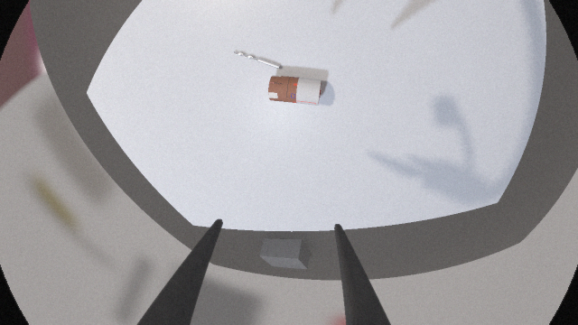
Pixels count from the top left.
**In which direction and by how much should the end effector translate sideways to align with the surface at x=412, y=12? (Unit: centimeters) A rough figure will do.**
Right: 14 cm

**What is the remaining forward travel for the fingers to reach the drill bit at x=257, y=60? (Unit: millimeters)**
180 mm

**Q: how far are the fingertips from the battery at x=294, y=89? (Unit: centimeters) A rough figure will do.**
16 cm

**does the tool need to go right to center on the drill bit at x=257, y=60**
No

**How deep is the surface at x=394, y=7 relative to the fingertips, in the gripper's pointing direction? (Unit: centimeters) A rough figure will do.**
14 cm

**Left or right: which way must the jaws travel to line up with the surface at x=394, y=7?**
Right

